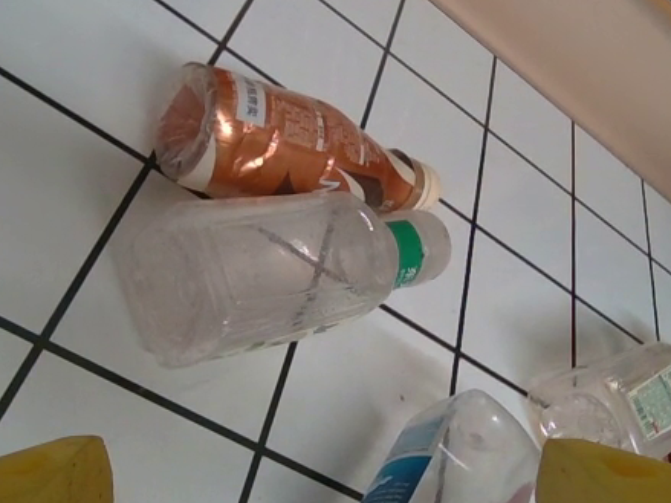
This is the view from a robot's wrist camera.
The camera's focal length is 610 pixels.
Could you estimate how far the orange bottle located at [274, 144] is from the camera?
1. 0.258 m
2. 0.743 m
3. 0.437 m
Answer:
1.
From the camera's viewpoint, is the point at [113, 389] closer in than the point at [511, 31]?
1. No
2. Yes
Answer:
2.
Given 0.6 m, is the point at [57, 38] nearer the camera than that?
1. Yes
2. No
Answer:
1.
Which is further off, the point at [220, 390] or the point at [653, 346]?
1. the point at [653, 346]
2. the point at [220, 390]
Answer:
1.
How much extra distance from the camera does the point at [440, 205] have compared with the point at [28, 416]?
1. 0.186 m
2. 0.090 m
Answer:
1.
